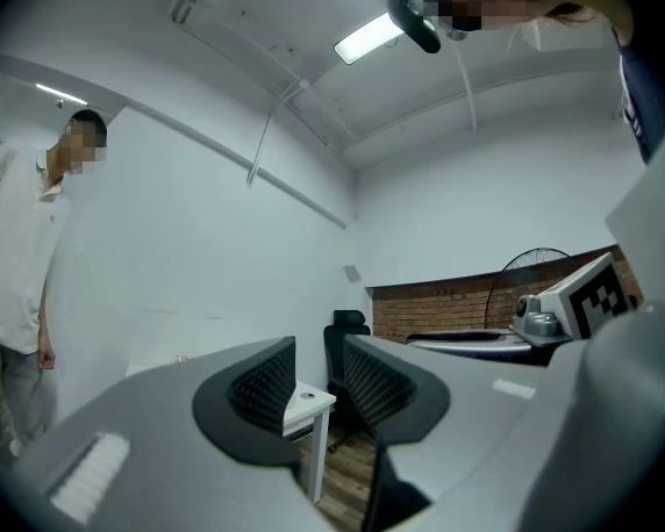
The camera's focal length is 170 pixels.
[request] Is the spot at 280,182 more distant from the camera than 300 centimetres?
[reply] no
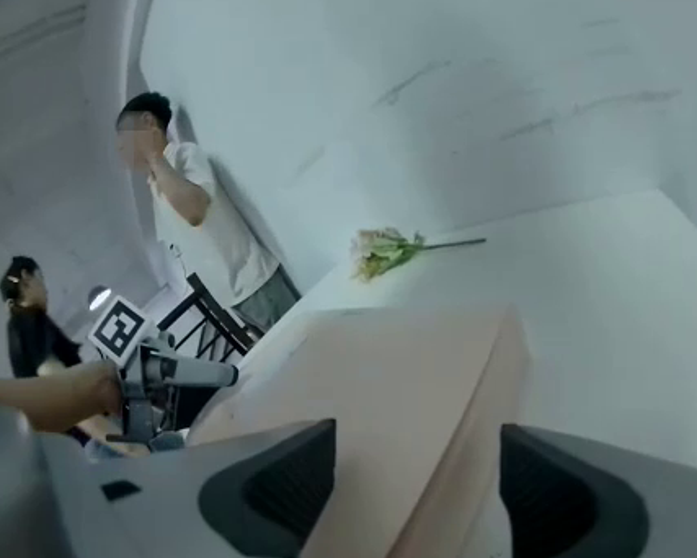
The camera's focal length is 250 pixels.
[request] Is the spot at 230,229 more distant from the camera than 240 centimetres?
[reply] no
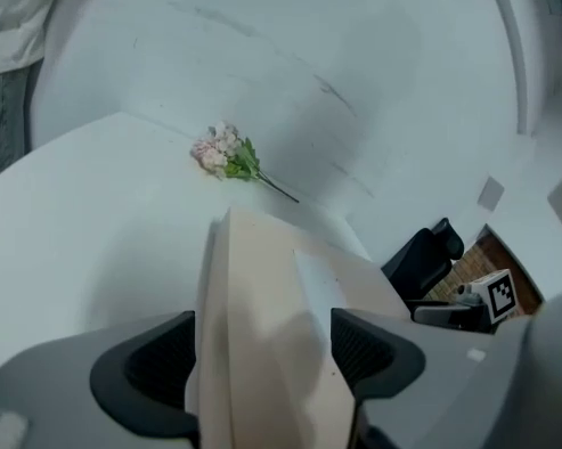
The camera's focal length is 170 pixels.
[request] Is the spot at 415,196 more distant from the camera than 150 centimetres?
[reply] no
